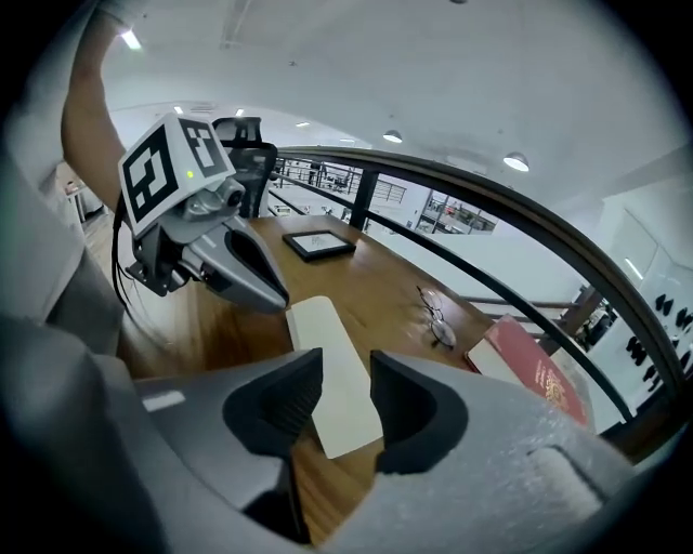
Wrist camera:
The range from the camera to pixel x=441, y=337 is 23.5cm.
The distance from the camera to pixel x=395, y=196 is 544.7cm.
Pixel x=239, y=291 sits 12.5cm from the camera.
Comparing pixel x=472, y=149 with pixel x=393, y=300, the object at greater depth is pixel x=472, y=149.
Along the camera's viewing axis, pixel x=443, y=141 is 347.0cm out.
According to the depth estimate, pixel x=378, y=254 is 44.3cm from the camera.
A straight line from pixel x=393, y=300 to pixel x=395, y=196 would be 608.4cm long.
